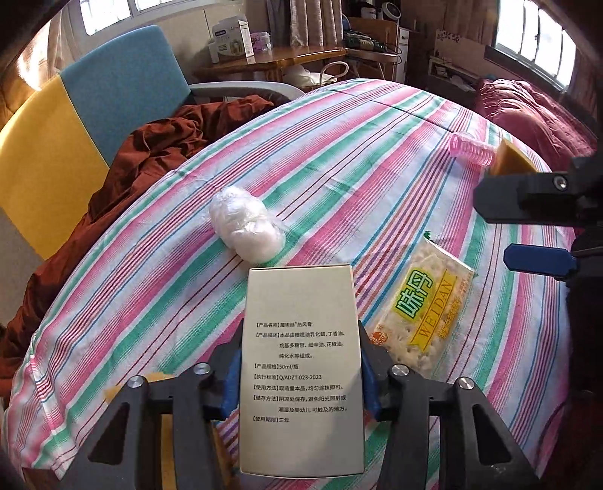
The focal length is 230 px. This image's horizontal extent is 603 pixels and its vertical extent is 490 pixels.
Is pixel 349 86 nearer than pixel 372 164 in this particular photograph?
No

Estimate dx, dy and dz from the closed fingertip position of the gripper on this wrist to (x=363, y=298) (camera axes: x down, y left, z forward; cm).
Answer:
(-1.1, -4.4, 2.5)

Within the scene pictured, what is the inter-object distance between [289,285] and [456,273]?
11.9 centimetres

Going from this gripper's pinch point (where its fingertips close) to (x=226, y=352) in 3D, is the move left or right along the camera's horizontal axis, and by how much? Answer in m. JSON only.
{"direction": "left", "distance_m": 0.030}

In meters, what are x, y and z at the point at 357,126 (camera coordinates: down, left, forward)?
(-0.195, -0.082, 0.281)

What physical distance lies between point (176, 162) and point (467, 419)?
474 millimetres

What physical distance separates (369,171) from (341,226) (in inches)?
3.35

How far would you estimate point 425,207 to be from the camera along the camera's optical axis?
19.4cm

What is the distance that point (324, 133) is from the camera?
27.1cm

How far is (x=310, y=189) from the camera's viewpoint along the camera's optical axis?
0.22m

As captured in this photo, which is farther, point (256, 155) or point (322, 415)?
point (256, 155)

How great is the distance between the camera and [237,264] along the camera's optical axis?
177 millimetres

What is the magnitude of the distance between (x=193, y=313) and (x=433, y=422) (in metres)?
0.19

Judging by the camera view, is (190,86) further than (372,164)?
Yes

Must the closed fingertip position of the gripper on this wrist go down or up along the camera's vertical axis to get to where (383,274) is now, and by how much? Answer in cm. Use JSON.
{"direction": "up", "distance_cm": 2.7}

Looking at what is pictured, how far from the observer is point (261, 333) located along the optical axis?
0.306 feet

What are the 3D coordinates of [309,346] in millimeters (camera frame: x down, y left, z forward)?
(33, -4, 89)

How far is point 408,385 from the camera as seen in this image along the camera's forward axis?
6.6cm

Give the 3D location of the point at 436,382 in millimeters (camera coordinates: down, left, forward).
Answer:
(45, -52, 69)

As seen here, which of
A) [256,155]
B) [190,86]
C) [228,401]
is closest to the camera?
[228,401]

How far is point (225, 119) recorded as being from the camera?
0.41 meters

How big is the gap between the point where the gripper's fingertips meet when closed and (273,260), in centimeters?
6.3

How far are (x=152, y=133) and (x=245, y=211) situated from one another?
1.226 feet

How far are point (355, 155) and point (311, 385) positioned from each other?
24.5cm

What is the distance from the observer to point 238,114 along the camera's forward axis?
411 mm

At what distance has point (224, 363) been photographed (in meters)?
0.08

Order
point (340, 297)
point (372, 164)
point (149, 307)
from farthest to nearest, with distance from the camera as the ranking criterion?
point (372, 164)
point (149, 307)
point (340, 297)
